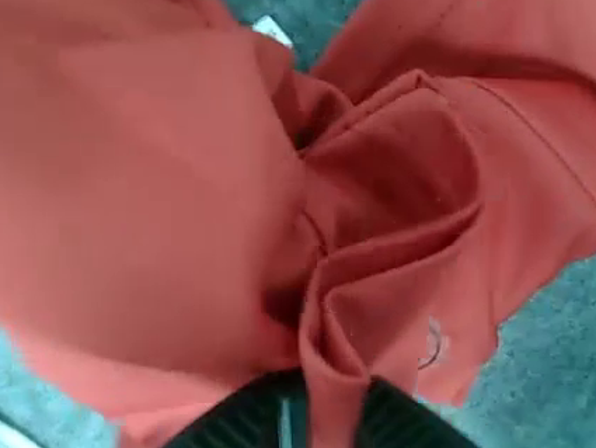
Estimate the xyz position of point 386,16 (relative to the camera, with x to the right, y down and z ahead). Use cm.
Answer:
(2.3, -5.3, 16.6)

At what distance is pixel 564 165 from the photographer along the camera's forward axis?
0.470ft

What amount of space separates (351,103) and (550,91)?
5.0cm

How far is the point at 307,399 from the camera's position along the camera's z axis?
0.120 metres

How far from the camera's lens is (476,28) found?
0.156 metres

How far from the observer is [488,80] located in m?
0.148

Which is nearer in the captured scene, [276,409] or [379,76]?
[276,409]

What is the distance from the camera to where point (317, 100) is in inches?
6.14

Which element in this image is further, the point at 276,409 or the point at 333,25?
the point at 333,25

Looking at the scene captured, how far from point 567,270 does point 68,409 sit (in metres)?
0.167

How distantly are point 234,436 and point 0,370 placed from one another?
140mm

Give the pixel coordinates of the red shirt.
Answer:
(379, 212)

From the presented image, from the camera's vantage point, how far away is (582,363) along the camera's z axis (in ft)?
0.629

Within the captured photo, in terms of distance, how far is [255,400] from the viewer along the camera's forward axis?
0.381ft

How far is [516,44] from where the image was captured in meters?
0.151

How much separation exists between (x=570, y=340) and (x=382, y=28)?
0.109 m

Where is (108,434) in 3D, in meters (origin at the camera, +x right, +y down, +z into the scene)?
(-0.064, 0.071, 0.216)
